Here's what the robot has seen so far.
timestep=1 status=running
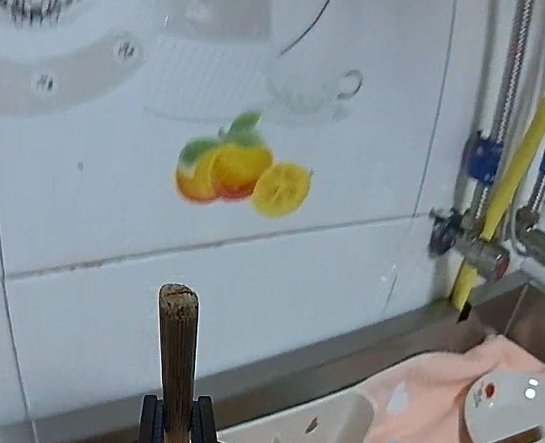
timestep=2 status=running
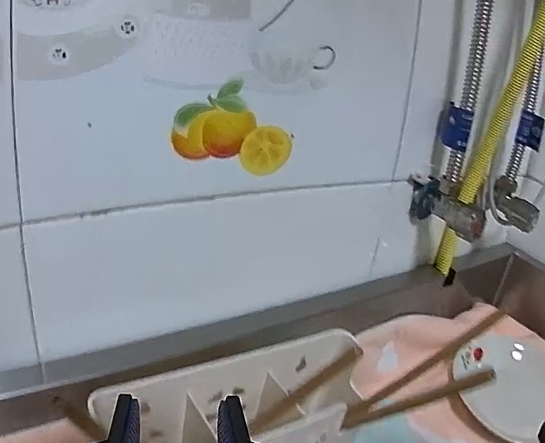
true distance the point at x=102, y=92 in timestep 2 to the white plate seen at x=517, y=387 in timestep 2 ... 556 millimeters
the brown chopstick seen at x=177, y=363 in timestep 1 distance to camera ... 99 millimeters
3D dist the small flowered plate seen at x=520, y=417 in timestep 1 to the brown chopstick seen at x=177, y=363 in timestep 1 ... 555 millimeters
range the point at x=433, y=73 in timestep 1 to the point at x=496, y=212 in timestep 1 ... 190 millimeters
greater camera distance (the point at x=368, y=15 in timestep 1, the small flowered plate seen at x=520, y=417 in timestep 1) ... the small flowered plate seen at x=520, y=417 in timestep 1
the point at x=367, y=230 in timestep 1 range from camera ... 383 millimeters
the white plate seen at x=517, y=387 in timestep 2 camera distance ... 517 millimeters
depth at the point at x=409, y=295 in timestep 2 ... 510 millimeters
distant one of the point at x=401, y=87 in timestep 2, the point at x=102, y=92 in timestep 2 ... the point at x=401, y=87 in timestep 2
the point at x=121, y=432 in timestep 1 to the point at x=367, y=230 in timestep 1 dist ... 242 millimeters
